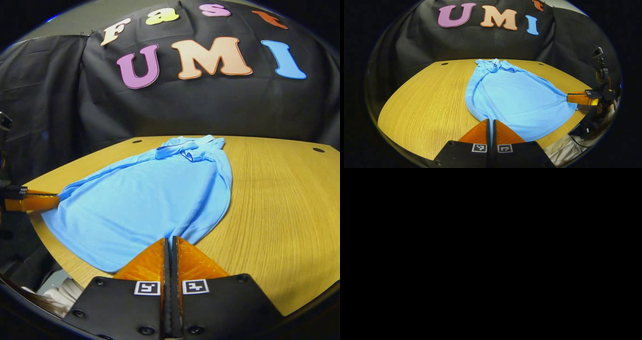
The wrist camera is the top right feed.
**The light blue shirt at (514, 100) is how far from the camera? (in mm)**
221 millimeters

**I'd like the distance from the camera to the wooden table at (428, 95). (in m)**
0.216 meters

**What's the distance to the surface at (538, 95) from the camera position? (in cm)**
24.8 centimeters

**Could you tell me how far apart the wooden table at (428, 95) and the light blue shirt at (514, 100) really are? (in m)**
0.264 meters

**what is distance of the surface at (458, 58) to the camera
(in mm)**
651 millimeters

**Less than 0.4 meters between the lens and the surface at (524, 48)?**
no

